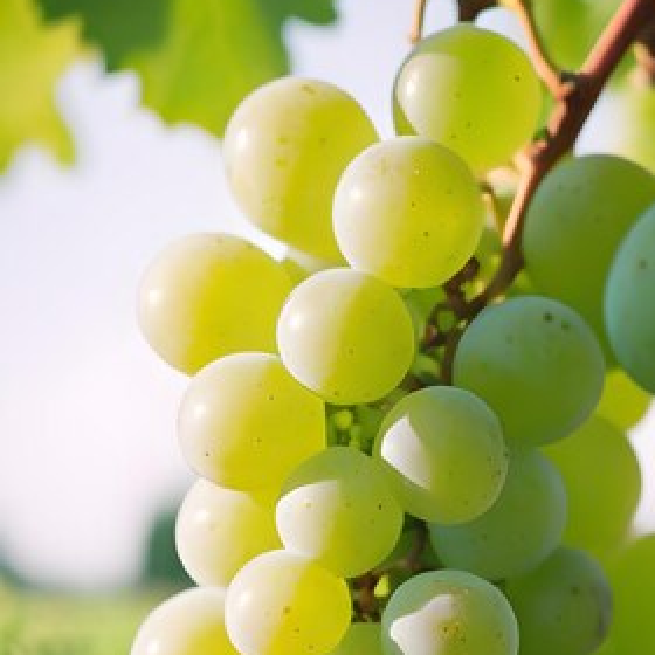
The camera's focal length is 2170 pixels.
In the real scene, the green grape seen at (583, 228) and the spot at (221, 33) are separated by 10 cm, point to point.
Of the pair the spot at (221, 33) and the spot at (277, 593), the one farther out is the spot at (221, 33).
The z-distance from the camera to the green grape seen at (583, 228) is 27 cm.
